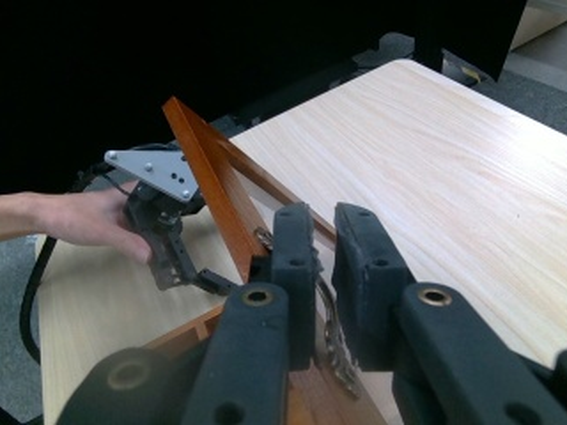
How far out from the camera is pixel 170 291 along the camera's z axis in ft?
1.32

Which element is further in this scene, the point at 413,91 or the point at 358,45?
the point at 358,45

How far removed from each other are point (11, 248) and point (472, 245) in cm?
173.1

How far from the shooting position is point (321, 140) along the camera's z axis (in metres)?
0.51

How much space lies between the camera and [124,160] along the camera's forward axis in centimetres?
30.0

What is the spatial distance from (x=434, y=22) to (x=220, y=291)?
1410 millimetres

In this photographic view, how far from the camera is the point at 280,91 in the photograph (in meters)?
1.37

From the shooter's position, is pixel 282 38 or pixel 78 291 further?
pixel 282 38

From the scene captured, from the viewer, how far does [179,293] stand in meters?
0.40

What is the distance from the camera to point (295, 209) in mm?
111

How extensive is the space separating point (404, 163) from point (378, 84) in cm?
18.4

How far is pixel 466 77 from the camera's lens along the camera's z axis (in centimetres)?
166.0

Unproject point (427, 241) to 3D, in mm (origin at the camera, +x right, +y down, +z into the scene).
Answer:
(142, 29, 376)

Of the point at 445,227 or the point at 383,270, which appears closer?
the point at 383,270

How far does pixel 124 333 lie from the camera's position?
379 millimetres

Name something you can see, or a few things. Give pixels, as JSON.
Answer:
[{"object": "lid", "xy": [209, 190]}]

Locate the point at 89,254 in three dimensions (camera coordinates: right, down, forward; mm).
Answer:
(-232, 50, 462)
